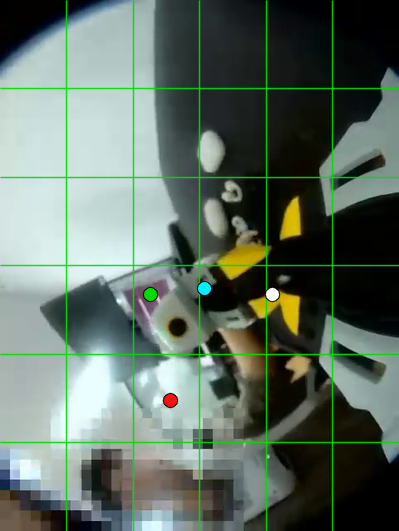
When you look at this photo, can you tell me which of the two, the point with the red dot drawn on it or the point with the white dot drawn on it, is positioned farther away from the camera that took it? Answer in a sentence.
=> Farther: the point with the red dot drawn on it
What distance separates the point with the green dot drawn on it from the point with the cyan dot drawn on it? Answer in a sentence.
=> It comes to 0.611 metres.
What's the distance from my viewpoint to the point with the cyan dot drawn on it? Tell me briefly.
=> Roughly 0.196 metres from the viewpoint.
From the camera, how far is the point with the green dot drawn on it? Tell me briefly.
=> 0.754 metres.
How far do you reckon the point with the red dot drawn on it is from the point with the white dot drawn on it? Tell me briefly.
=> approx 3.097 metres
